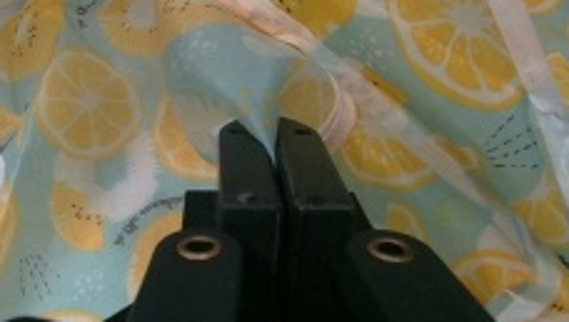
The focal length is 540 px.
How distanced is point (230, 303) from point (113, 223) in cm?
15.0

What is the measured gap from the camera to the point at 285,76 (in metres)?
0.131

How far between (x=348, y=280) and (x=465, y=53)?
4.59 inches

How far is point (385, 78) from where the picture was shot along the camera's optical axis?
0.168 m

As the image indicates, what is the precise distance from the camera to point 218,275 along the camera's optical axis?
6.6cm

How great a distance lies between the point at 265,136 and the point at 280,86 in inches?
0.94

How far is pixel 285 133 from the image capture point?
0.344 feet

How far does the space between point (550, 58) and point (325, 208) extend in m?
0.217

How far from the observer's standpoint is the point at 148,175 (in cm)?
20.5

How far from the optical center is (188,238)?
72 mm

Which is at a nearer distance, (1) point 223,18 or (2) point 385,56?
(1) point 223,18

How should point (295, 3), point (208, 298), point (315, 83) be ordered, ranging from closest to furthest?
1. point (208, 298)
2. point (315, 83)
3. point (295, 3)

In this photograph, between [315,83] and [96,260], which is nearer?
[315,83]

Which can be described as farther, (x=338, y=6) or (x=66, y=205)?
(x=66, y=205)

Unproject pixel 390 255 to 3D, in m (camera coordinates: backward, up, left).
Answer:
(-0.073, -0.012, -0.013)

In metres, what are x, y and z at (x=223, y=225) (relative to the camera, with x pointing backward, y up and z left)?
(-0.078, -0.009, 0.009)

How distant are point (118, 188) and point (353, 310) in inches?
6.02

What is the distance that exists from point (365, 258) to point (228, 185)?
2.4 centimetres

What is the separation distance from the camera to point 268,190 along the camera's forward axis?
0.084 meters

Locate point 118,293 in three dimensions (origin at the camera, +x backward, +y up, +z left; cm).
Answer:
(-18.4, -4.6, 5.7)

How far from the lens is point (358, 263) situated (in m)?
0.070

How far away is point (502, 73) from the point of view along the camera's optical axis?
16.9cm

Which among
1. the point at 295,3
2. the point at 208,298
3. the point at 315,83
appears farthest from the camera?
the point at 295,3
